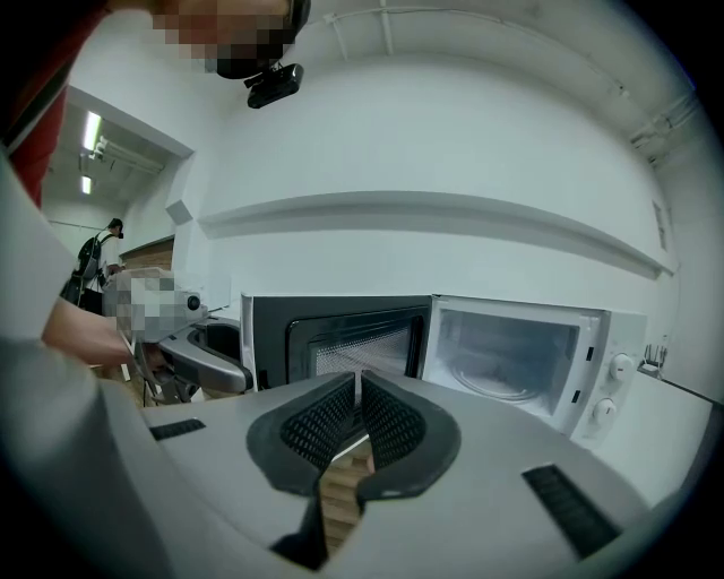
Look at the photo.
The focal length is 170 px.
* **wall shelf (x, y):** x=429, y=215
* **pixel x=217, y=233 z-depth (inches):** 47.1
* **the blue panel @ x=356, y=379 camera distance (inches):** No blue panel visible
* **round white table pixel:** No round white table visible
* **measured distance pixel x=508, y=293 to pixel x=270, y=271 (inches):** 57.2
